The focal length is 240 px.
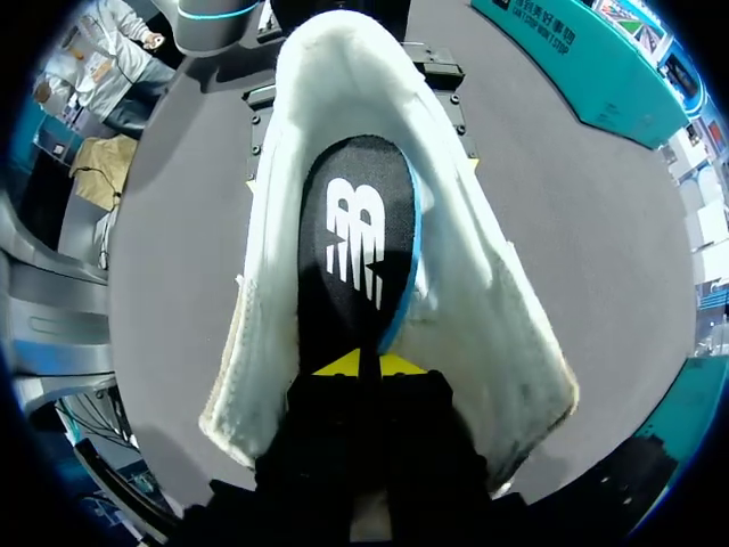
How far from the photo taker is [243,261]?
160 millimetres

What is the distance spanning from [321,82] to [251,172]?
64 mm

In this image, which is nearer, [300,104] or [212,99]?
[300,104]

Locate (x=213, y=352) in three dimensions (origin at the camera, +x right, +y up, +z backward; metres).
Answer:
(-0.120, -0.069, -0.148)

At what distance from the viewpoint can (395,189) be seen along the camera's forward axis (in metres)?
0.10

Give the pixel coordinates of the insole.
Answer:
(354,244)

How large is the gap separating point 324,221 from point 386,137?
0.05 meters

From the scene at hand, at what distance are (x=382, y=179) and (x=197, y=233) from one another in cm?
16.6

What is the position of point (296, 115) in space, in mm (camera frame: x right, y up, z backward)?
(-27, 54, -75)

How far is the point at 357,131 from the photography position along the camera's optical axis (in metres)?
0.10

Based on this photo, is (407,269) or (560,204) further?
(560,204)

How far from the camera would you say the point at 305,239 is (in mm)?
108

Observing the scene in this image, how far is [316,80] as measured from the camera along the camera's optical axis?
64 mm

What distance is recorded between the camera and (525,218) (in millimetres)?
154

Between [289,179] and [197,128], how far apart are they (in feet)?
0.79

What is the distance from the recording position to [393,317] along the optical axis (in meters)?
0.11

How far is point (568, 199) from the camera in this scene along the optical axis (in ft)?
0.51

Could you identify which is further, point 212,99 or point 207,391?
point 212,99
